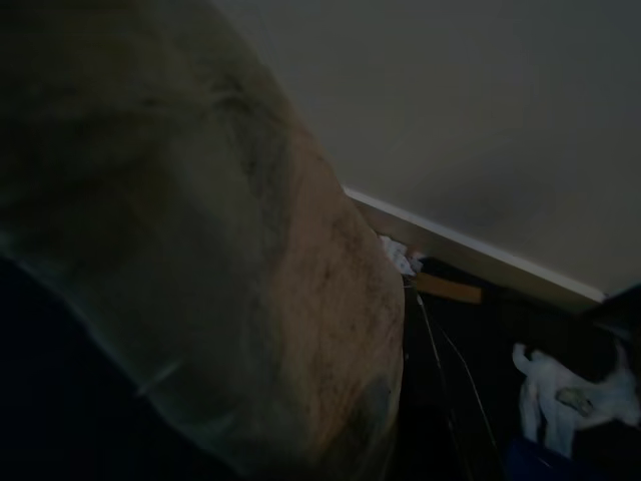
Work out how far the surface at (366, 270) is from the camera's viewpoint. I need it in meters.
0.066 m
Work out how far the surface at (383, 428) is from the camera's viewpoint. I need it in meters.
0.061 m
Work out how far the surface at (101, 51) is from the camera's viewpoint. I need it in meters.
0.052 m
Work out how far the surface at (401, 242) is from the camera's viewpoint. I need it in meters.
0.782 m
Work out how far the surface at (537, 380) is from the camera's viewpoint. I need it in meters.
0.680 m
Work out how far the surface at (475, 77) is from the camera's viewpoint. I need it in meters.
0.468 m
